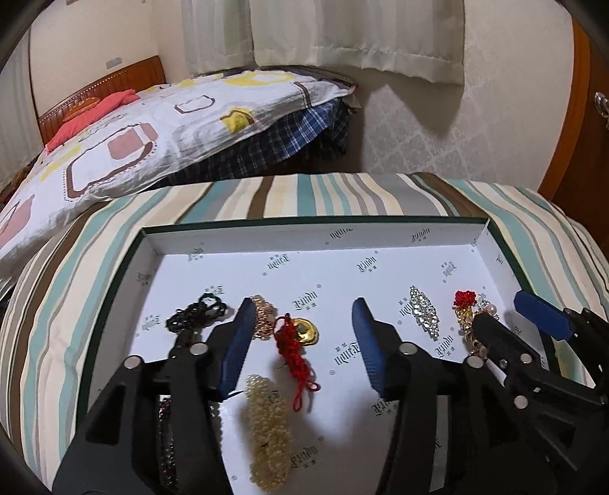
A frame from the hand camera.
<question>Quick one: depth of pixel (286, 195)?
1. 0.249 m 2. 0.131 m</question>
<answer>1</answer>
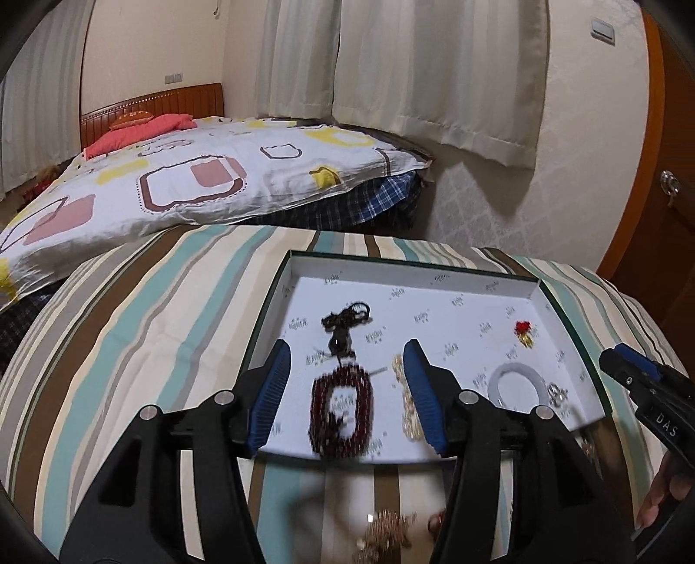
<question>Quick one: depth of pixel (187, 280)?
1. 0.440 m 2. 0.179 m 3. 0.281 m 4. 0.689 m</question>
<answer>3</answer>
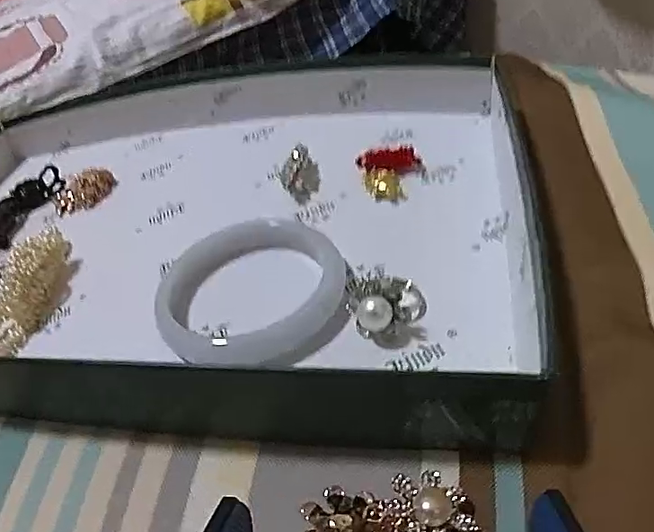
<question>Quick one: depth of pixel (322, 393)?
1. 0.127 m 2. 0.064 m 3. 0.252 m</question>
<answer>1</answer>
